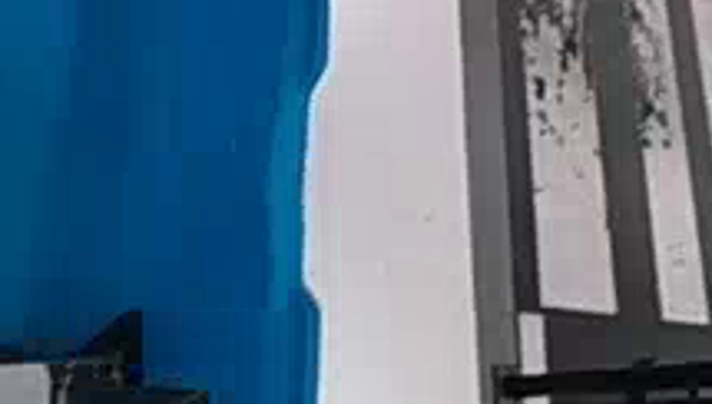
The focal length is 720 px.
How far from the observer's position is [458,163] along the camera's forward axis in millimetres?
443

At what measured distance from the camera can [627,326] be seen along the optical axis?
2048 mm

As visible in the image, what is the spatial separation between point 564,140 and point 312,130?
176.2 centimetres

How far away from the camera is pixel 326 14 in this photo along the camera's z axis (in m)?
0.281

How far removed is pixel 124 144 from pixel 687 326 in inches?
95.74

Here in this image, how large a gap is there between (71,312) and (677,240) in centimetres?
249.9

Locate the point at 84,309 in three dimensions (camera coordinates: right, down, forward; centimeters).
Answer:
(-9.3, 3.7, 27.0)

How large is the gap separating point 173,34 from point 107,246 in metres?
0.090

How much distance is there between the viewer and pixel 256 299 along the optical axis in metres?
0.251

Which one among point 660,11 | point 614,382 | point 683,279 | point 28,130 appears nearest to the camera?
point 28,130

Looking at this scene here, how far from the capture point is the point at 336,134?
375 mm

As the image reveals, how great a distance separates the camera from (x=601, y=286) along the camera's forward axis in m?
1.989

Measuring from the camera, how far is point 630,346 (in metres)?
2.033

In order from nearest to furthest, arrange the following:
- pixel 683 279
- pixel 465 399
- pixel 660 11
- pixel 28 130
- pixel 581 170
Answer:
1. pixel 28 130
2. pixel 465 399
3. pixel 581 170
4. pixel 683 279
5. pixel 660 11

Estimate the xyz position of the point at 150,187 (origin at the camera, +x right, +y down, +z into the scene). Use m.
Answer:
(-0.076, -0.006, 0.288)

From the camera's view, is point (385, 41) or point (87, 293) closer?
point (87, 293)

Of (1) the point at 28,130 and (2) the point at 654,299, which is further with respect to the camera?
(2) the point at 654,299

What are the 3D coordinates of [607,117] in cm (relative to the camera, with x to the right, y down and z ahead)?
(81.7, -27.4, 223.4)

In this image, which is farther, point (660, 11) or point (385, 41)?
point (660, 11)

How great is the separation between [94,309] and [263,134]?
0.085 m

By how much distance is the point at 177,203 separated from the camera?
0.924 ft

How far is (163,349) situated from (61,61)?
11.4 cm

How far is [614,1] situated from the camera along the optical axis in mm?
2474
